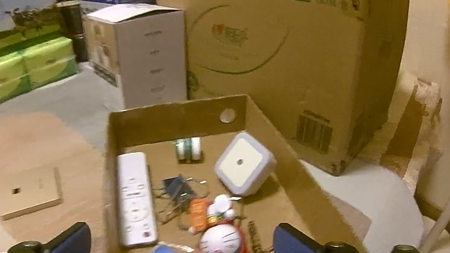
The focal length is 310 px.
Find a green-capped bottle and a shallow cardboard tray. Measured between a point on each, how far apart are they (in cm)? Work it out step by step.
Green-capped bottle: pixel (188, 149), depth ~ 42.7 cm
Shallow cardboard tray: pixel (174, 117), depth ~ 46.6 cm
Difference in the image plane ~ 5.3 cm
Depth difference = 46.6 - 42.7 = 3.9 cm
Straight-line distance = sqrt(difference in the image plane**2 + depth difference**2) = sqrt(5.3**2 + 3.9**2) = 6.6 cm
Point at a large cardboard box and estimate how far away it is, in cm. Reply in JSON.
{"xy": [270, 41], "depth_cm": 39.2}
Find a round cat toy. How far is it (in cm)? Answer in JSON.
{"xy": [219, 246], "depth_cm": 27.6}
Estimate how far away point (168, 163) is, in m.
0.442
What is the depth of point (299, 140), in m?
0.427
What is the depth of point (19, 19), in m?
0.646
